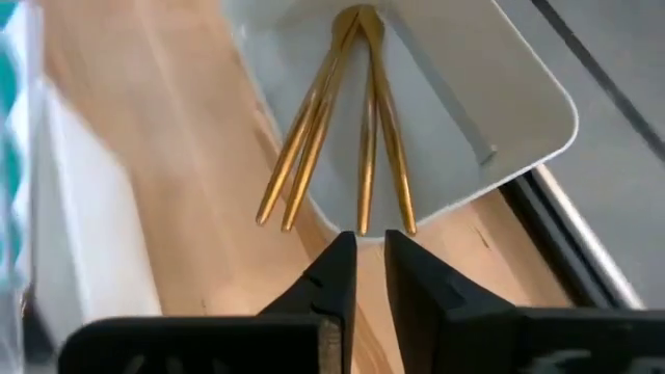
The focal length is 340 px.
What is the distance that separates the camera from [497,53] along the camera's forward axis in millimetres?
189

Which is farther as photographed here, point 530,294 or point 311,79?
point 311,79

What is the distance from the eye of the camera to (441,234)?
219mm

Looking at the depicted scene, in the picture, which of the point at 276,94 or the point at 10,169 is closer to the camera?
the point at 10,169

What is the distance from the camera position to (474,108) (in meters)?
0.225

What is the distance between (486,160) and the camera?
22.9 cm

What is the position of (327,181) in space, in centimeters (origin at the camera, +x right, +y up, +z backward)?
(-0.7, 0.4, -22.1)

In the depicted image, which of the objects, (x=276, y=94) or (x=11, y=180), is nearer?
(x=11, y=180)

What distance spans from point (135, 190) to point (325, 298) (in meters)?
0.199

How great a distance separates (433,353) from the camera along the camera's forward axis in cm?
6.4

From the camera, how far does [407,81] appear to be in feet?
0.831

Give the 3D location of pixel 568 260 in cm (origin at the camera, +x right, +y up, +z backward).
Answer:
(14.2, -4.5, -20.6)

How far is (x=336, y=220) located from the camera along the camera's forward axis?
21.2 centimetres

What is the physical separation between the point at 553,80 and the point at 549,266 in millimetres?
121

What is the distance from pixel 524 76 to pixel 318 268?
16.6 centimetres

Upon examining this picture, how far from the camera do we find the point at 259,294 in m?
0.200

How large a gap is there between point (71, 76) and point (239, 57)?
0.386ft

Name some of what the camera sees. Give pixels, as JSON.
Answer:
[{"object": "clear bin", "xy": [488, 73]}]
